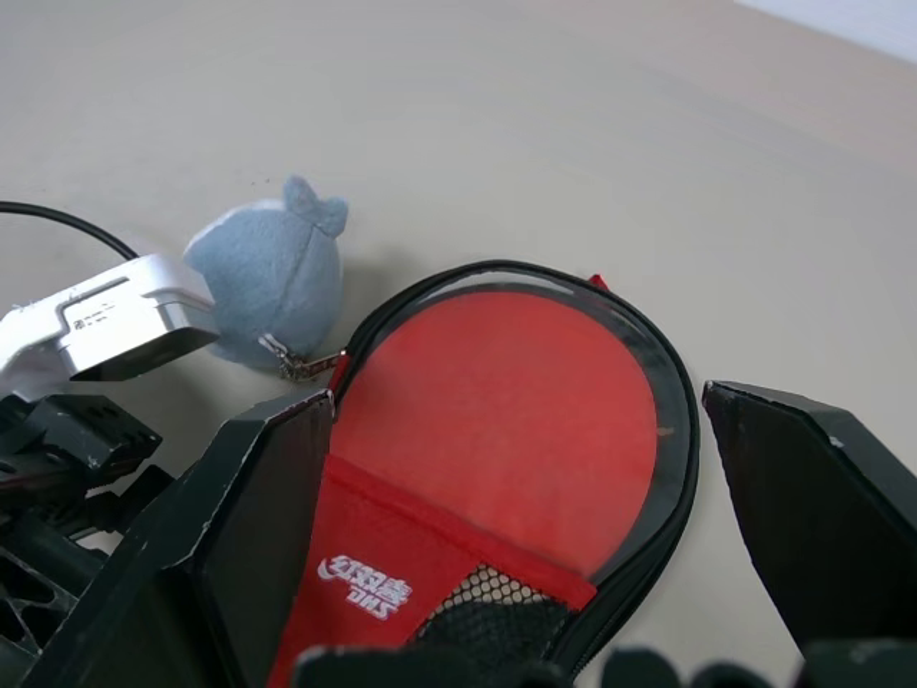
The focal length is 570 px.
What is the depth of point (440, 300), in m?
0.298
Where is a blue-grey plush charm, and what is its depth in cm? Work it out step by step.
Position in the image: (268, 261)
Opposite edges: (255, 366), (269, 199)
Apparent size = √((269 - 255)² + (366 - 199)²) = 168 px
True size ≈ 7.7 cm
Distance = focal length · true size / apparent size = 570 · 7.7 / 168 = 26.1 cm
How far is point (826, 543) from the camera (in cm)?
7.0
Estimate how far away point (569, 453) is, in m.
0.255
